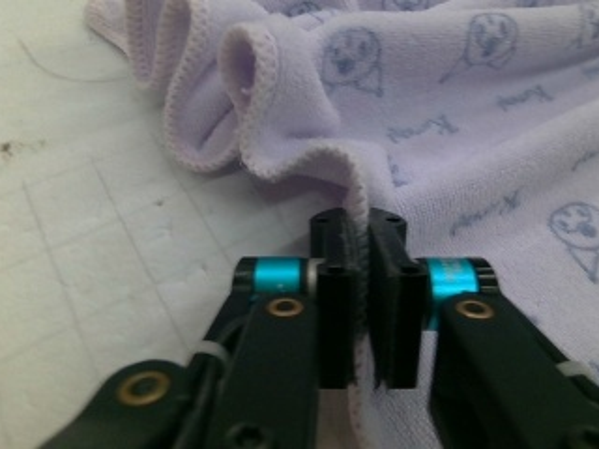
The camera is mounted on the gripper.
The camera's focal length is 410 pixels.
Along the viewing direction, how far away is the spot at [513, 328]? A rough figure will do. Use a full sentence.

The spot at [513, 328] sits 0.06 m from the camera.

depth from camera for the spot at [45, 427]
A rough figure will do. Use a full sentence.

Seen from the camera, the spot at [45, 427] lies at a depth of 0.09 m.

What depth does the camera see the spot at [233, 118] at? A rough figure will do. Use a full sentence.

The distance between the lens and the spot at [233, 118] is 0.12 m.

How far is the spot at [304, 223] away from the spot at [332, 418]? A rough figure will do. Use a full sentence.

Measured point to point, the spot at [304, 223] and the spot at [332, 418] are 0.05 m apart.

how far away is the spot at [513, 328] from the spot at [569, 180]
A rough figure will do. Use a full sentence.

The spot at [513, 328] lies at a distance from the spot at [569, 180] of about 0.10 m.

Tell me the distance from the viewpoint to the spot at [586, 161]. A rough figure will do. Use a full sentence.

The spot at [586, 161] lies at roughly 0.14 m from the camera.

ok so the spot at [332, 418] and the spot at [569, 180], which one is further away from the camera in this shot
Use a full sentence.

Seen from the camera, of the spot at [332, 418] and the spot at [569, 180] the further one is the spot at [569, 180].

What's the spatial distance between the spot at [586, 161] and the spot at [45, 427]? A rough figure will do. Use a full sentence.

From the spot at [586, 161] to the spot at [45, 427] it is 0.18 m.

